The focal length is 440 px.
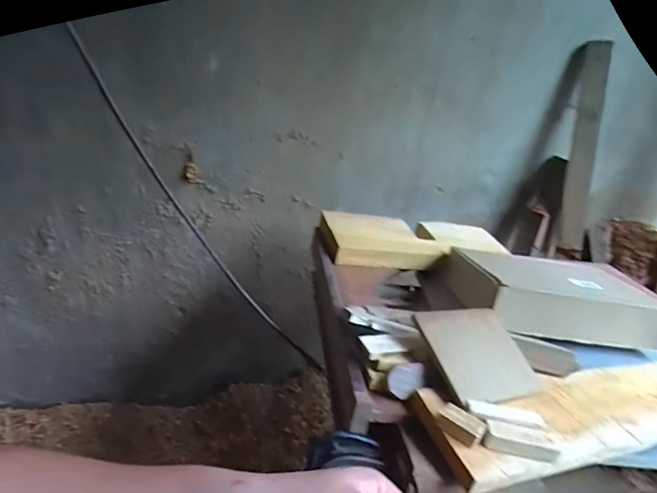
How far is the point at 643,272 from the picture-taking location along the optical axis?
3.744 feet

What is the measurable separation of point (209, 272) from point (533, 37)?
0.92m

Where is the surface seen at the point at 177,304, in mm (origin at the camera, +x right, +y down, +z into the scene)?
(-396, 152, 1153)

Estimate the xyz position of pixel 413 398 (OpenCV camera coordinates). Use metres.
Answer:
(0.092, 0.165, 0.478)

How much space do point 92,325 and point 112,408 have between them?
0.28 metres

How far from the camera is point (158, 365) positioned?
121.2 cm

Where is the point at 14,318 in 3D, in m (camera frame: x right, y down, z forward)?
(-0.789, 0.180, 1.106)

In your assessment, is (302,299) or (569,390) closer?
(569,390)

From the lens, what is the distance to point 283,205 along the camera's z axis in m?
1.06

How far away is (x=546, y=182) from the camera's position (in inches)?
42.51

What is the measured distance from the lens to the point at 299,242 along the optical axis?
111.1 centimetres

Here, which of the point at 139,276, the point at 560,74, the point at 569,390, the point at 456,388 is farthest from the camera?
the point at 139,276

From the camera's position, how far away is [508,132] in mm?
1052

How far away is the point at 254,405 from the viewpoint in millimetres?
1283

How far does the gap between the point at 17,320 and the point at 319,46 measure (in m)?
1.00

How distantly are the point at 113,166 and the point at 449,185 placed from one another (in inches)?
30.45

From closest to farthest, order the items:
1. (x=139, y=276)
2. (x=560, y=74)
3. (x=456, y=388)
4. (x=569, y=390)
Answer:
1. (x=456, y=388)
2. (x=569, y=390)
3. (x=560, y=74)
4. (x=139, y=276)

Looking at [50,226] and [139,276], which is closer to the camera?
[50,226]

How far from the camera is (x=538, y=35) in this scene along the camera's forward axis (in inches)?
37.07

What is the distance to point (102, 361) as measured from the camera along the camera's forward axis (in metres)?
1.19

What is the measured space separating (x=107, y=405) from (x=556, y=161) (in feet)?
4.47

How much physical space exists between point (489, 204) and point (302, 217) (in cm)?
47.7

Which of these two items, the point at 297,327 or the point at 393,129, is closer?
the point at 393,129
